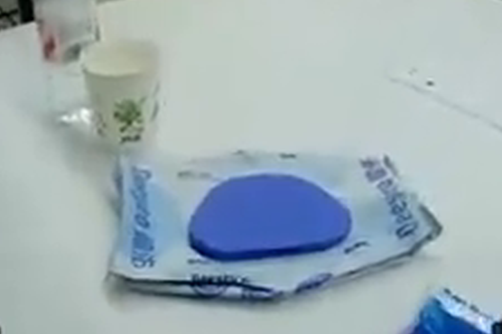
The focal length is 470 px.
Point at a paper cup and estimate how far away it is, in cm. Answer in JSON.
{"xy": [124, 68], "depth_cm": 36.7}
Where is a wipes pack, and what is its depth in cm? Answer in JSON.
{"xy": [162, 191], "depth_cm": 34.0}
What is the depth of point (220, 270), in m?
0.289
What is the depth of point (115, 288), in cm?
27.9
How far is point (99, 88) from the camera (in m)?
0.363
